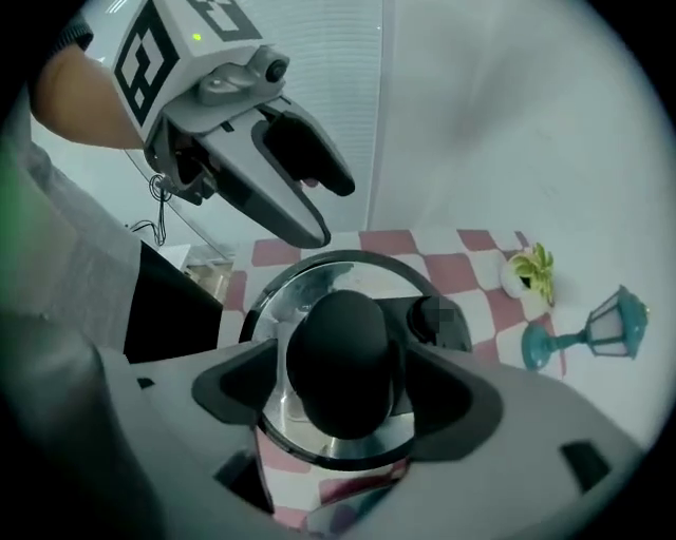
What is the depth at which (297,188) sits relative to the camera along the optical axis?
87mm

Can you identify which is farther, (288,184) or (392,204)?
(392,204)

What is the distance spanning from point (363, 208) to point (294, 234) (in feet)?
2.247

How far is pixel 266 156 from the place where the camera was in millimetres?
73

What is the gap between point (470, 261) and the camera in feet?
0.693

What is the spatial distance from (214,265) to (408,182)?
1383mm

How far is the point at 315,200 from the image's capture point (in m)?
0.675

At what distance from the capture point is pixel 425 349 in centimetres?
8.2

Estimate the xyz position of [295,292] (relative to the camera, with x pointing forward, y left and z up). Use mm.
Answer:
(151, 43, -24)

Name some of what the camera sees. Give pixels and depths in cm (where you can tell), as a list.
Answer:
- teal lantern ornament (592,332)
- steel pressure cooker lid (317,275): 15.7 cm
- small potted plant (532,273)

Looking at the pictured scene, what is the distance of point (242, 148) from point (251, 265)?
19.2cm

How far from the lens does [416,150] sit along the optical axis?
464mm

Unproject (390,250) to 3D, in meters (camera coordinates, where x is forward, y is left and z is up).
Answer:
(0.227, -0.075, 0.026)

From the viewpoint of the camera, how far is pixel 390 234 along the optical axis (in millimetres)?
244

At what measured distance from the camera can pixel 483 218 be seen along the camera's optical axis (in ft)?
2.255

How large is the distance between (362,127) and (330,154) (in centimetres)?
46.6

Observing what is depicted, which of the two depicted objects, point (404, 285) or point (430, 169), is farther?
point (430, 169)

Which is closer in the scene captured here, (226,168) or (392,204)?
(226,168)
